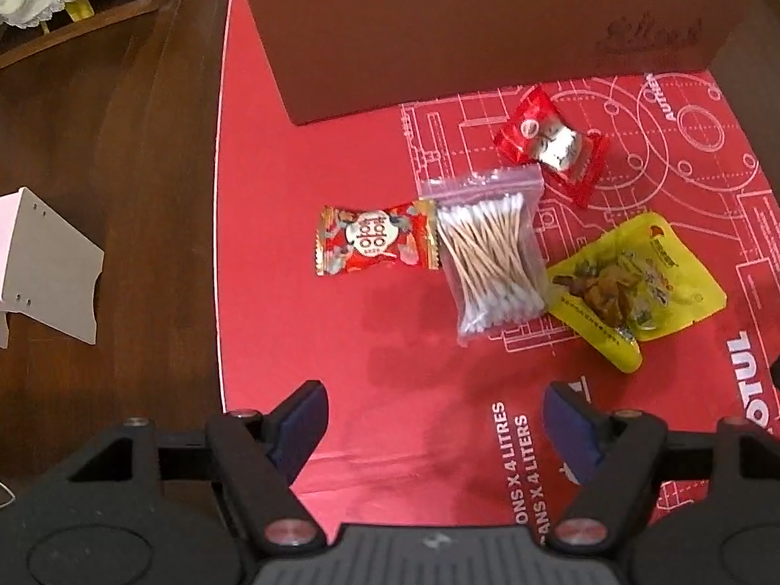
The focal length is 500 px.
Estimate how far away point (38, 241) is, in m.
0.709
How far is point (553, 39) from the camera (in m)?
0.295
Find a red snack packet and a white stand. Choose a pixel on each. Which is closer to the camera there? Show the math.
Red snack packet: at (355, 240), depth: about 27.6 cm
White stand: at (33, 273), depth: about 69.2 cm
Compare the depths: 27.6 < 69.2
Closer: red snack packet
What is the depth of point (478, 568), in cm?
5.4
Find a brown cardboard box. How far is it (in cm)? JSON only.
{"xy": [355, 42], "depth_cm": 26.3}
